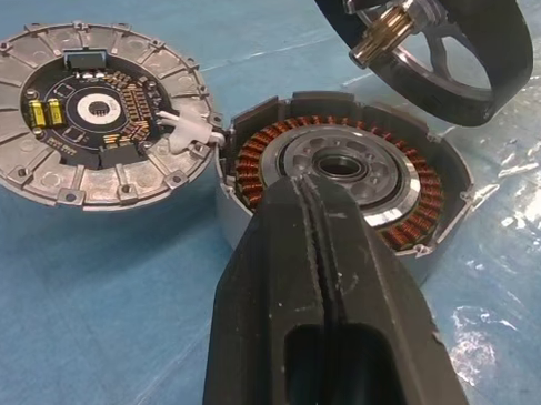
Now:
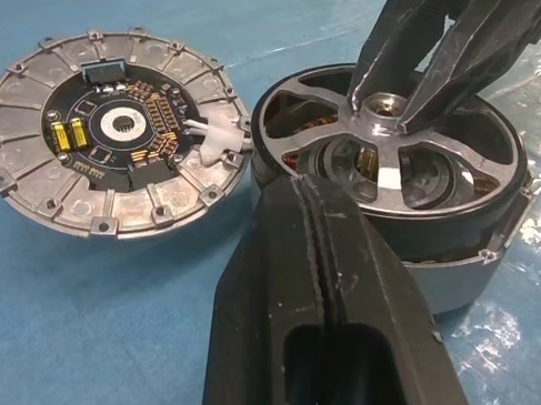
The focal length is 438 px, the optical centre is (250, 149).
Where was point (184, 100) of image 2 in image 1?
[159, 93]
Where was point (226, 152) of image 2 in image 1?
[193, 143]
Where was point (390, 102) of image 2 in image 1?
moved
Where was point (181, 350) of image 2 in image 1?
[138, 326]
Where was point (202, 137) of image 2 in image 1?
[172, 127]
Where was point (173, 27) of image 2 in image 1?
[160, 29]
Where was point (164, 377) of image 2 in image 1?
[120, 350]
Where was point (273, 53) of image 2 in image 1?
[253, 58]
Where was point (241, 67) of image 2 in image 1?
[220, 69]
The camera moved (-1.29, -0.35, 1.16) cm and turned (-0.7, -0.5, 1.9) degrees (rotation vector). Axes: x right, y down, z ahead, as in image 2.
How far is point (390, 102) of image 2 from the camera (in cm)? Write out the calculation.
In image 1: it moved, so can't triangulate
Depth ≈ 14.2 cm
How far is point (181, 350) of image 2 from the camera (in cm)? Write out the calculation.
In image 1: (138, 326)
Lens distortion: small
Corrected for the turn = (138, 326) rotated by (0.7, 0.5, -1.9) degrees = (148, 323)
Parallax in x = 148 - 181 = -33 px
Pixels from centre = 148 - 250 = -102 px
Depth = (focal length × move right - pixels from centre × move ahead) / parallax = (438 × (-1.29) - (-102) × 1.16) / (-33) = (-565.02 - (-118.32)) / (-33) = -446.7 / (-33) = 13.5 cm
